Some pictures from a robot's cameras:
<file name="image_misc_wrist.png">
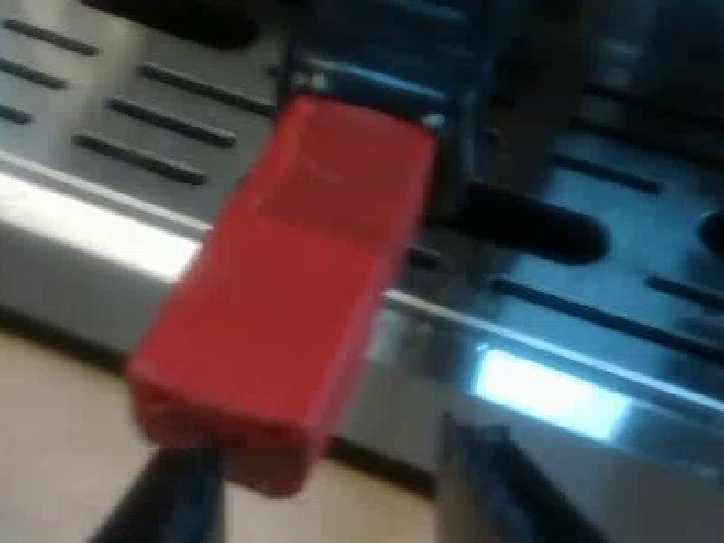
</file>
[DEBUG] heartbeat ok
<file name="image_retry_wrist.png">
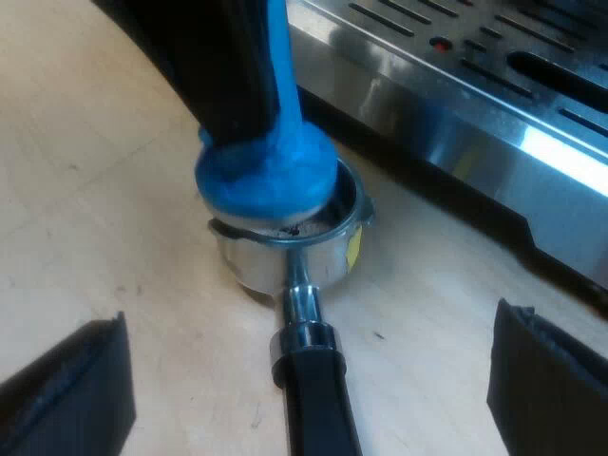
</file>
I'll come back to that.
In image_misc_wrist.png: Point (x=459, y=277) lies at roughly 262 mm from the camera.
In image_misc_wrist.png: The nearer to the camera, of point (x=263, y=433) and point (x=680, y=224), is point (x=263, y=433).
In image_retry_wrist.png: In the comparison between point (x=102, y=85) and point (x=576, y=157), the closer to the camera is point (x=576, y=157).
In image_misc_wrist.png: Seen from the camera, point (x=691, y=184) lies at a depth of 289 mm.
